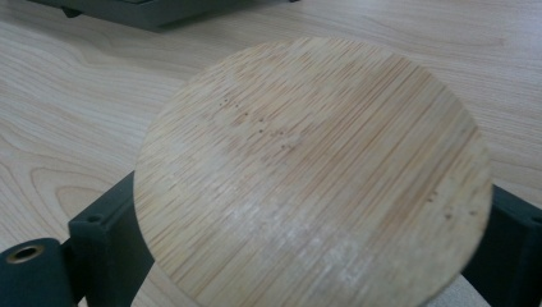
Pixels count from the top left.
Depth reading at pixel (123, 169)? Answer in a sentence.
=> In this image, the depth of pixel (123, 169) is roughly 166 mm.
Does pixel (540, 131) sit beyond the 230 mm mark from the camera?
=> no
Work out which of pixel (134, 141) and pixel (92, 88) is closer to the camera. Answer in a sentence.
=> Between pixel (92, 88) and pixel (134, 141), the nearer to the camera turns out to be pixel (134, 141).
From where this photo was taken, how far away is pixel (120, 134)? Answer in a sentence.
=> The distance between the camera and pixel (120, 134) comes out to 182 mm.
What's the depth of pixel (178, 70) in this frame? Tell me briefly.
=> From the lens, pixel (178, 70) is about 212 mm away.
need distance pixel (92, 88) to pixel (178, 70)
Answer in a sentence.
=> A straight line from pixel (92, 88) to pixel (178, 70) would be 68 mm long.
